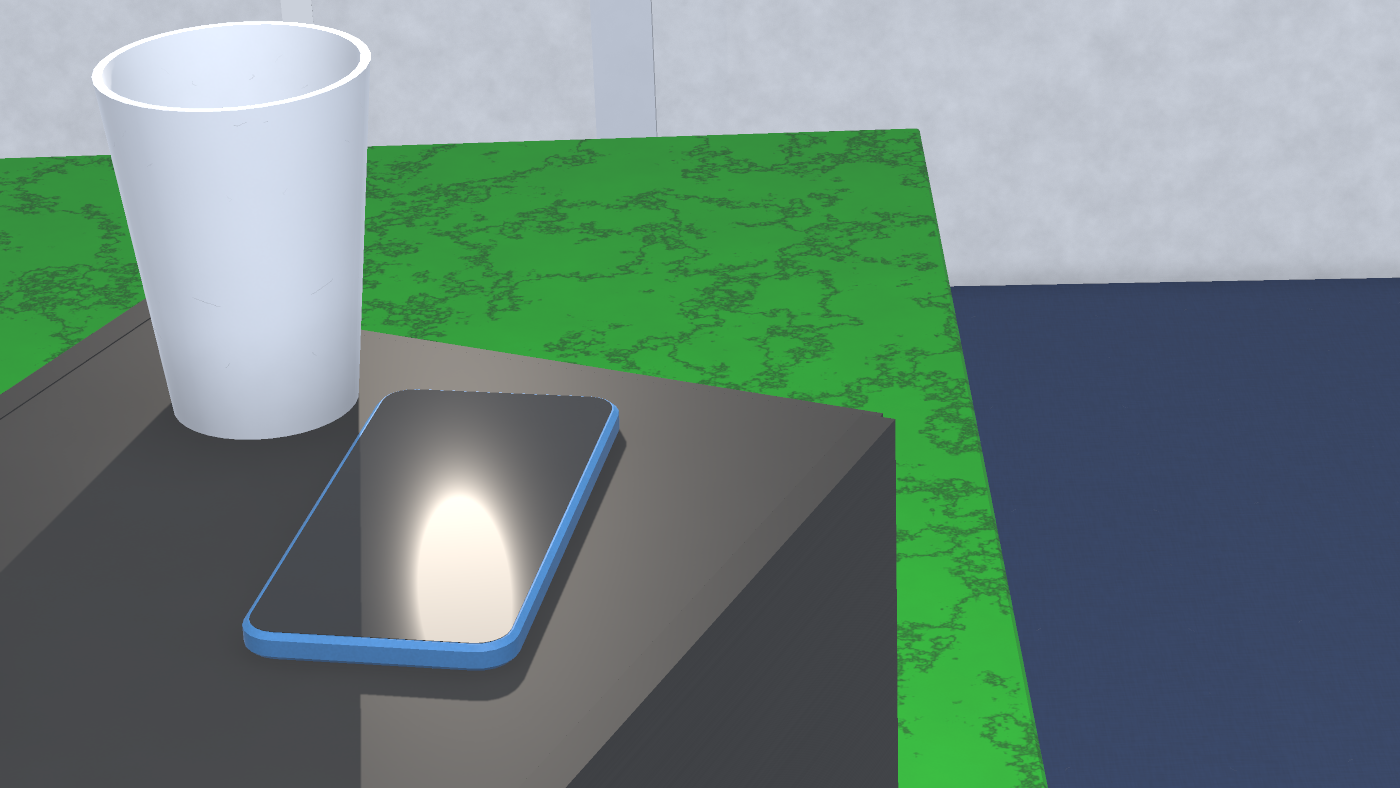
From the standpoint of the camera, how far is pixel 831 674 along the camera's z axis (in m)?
0.933

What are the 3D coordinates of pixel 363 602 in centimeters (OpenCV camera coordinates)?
(-9.2, 5.7, 84.0)

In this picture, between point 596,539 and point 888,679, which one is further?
point 888,679

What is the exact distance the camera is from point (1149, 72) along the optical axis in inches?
162.59

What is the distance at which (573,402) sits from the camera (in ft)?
3.125

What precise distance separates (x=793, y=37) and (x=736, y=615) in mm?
3316

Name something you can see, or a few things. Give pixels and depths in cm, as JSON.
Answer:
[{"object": "phone", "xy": [436, 532], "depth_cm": 87.7}]

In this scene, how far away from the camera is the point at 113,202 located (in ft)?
6.735

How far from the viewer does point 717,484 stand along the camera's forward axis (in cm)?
91.6

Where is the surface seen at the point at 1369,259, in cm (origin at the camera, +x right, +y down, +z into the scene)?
(92.1, -18.5, 423.4)

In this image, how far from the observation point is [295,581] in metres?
0.853

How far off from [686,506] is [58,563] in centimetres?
18.2

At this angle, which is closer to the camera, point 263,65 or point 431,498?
point 431,498

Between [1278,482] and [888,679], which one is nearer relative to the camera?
[888,679]

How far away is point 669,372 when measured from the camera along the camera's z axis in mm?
1776

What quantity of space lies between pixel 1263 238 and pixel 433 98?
3.778 feet

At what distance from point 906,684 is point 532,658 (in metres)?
0.640

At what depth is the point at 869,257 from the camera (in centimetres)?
192.2
